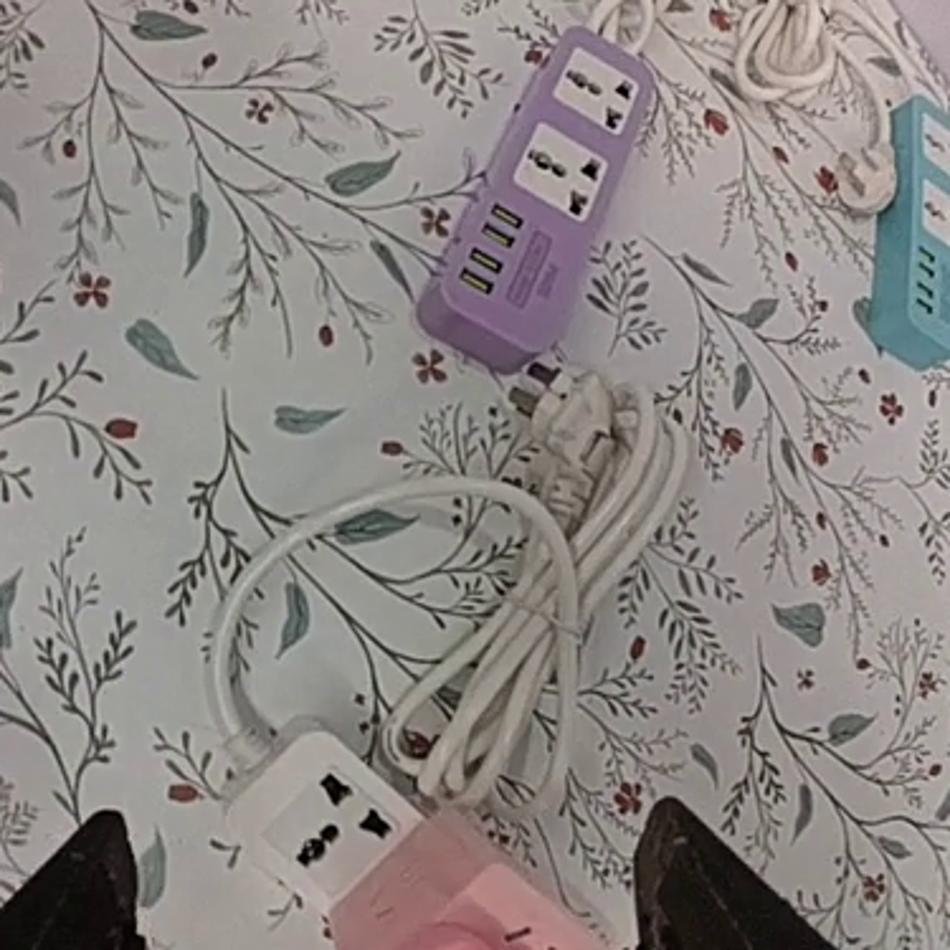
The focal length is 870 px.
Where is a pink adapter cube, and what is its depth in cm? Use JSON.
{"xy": [447, 880], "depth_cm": 21.6}
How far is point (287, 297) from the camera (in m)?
0.33
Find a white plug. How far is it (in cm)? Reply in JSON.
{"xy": [315, 817], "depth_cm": 26.0}
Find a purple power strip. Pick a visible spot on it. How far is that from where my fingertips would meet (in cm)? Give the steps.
Where the fingertips would meet: pixel (383, 850), depth ≈ 9.3 cm
Purple power strip: pixel (502, 297), depth ≈ 31.5 cm
Forward = object depth − fingertip depth = 31.5 − 9.3 = 22.2 cm
Right of the fingertips ≈ 4.6 cm
Down from the fingertips ≈ -9.2 cm
Straight-line distance = √(forward² + right² + down²) = √(22.2² + 4.6² + (-9.2)²) = 24.5 cm
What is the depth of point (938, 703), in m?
0.36
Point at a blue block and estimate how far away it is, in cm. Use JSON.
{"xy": [918, 320], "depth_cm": 36.7}
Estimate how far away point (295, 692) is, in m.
0.30
